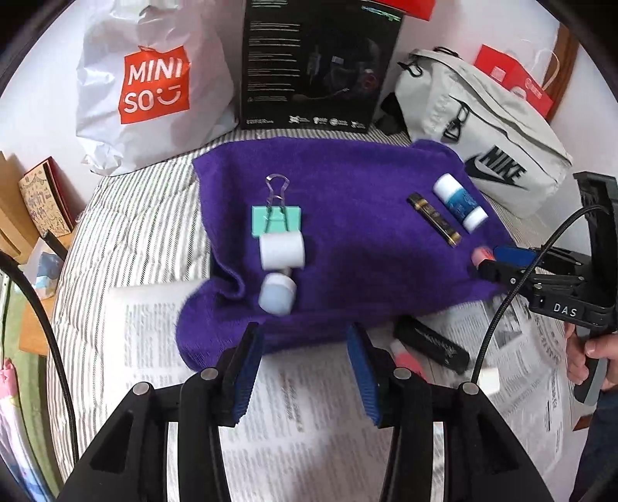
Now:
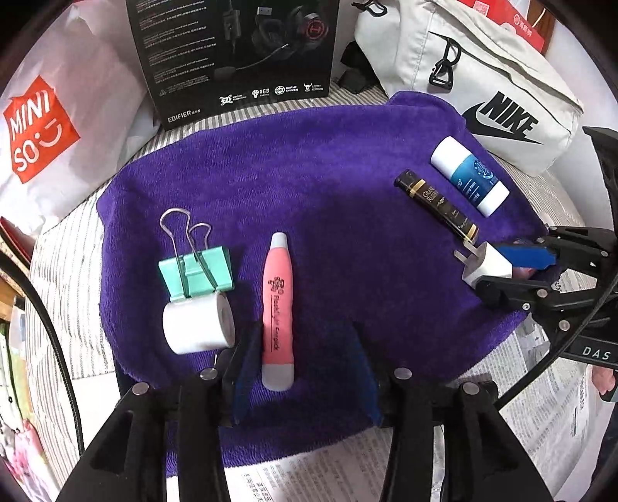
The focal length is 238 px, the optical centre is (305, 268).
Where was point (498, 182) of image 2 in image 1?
[479, 207]
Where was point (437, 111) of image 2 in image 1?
[444, 156]
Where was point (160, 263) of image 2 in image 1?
[254, 208]
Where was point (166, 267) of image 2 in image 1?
[257, 211]
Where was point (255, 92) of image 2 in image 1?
[316, 119]
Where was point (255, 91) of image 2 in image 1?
[316, 118]
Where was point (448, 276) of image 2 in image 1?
[436, 260]
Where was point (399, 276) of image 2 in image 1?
[403, 252]
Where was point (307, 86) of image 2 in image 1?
[354, 123]
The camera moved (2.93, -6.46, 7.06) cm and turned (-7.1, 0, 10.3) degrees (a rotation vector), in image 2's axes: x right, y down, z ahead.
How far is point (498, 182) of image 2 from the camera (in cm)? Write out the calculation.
Match in image 1: (479, 207)
Lens distortion: too large to triangulate
Depth: about 14.1 cm
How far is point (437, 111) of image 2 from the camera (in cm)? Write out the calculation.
Match in image 1: (444, 156)
Lens distortion: too large to triangulate
Depth: about 18.4 cm
